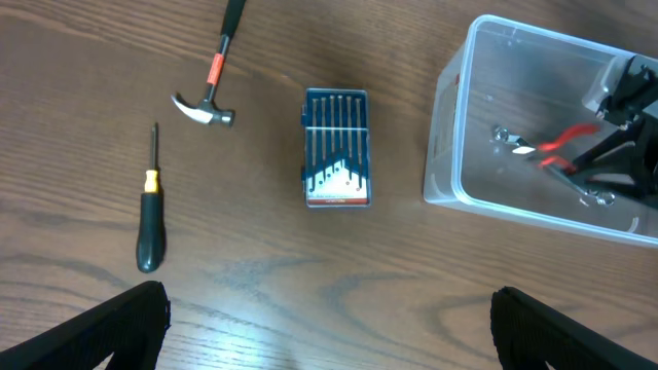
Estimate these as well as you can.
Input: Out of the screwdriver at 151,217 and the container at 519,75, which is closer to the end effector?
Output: The screwdriver.
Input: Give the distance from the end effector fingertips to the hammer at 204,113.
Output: 31.0 cm.
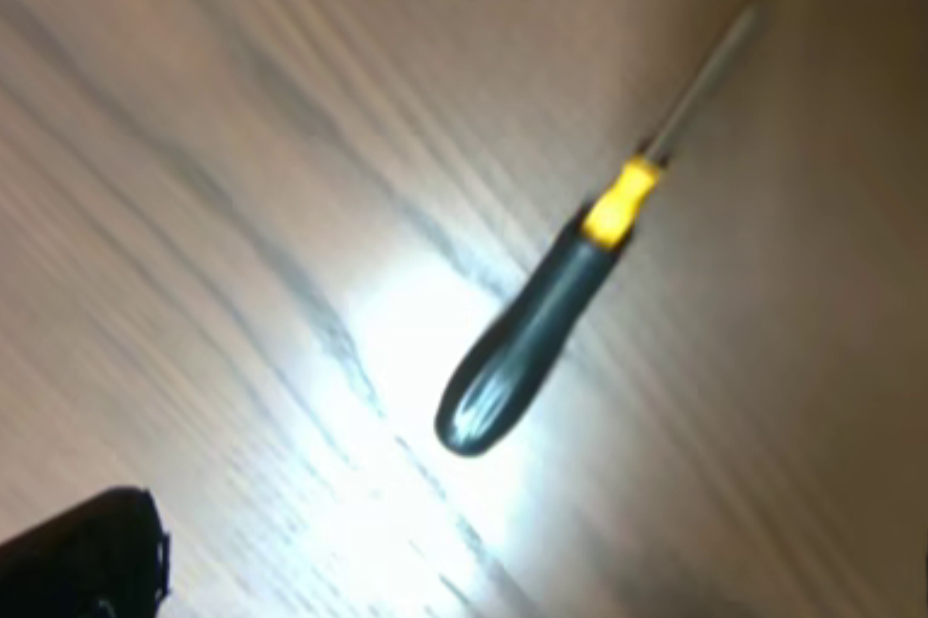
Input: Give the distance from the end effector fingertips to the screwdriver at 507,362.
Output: 12.8 cm.
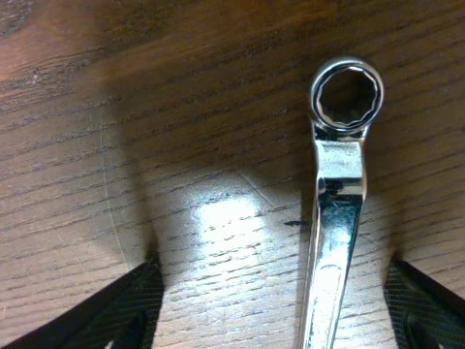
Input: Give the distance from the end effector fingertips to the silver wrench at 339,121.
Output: 5.4 cm.
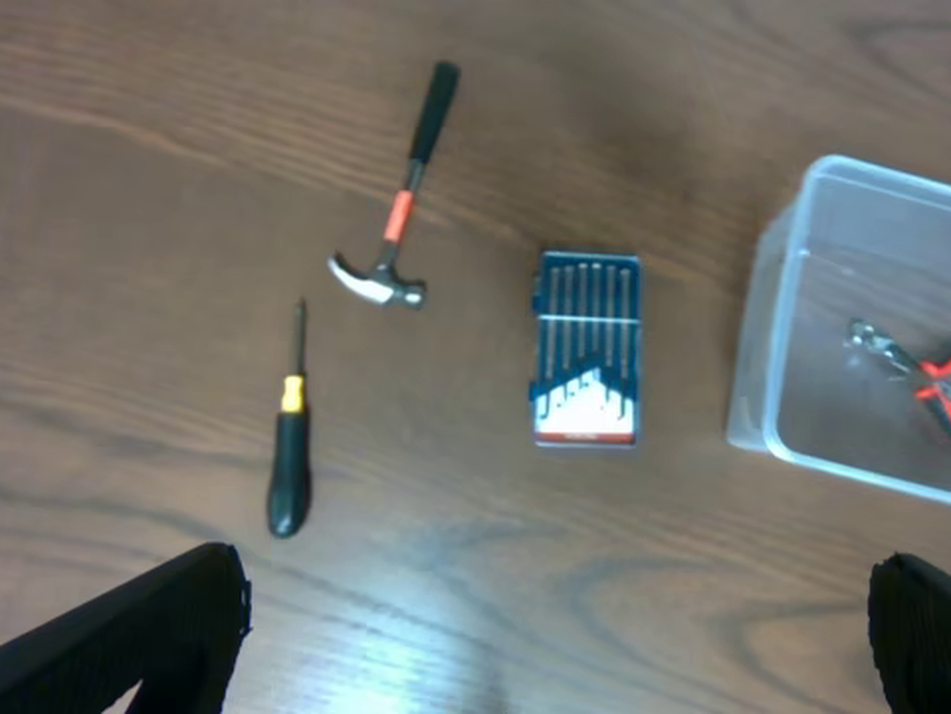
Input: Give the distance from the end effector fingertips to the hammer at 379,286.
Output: 36.3 cm.
